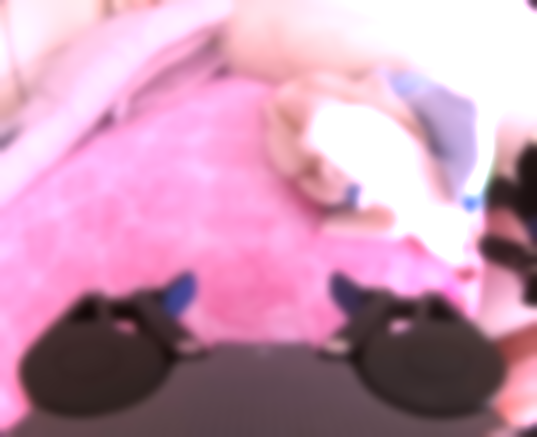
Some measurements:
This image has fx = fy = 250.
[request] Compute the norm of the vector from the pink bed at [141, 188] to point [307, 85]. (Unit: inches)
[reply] Somewhere around 17.7 inches.
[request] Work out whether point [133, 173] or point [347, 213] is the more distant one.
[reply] That's point [133, 173].
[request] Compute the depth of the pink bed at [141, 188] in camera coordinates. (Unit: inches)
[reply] The camera is 16.8 inches from the pink bed at [141, 188].
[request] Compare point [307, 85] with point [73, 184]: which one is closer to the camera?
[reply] Point [73, 184] is nearer.
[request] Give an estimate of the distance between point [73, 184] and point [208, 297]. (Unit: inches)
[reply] It's about 16.1 inches.
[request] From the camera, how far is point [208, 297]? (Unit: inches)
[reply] Close to 11.5 inches.
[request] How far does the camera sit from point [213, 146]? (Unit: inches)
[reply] The camera is 20.2 inches from point [213, 146].
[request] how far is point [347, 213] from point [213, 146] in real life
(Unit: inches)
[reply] The distance is about 12.4 inches.
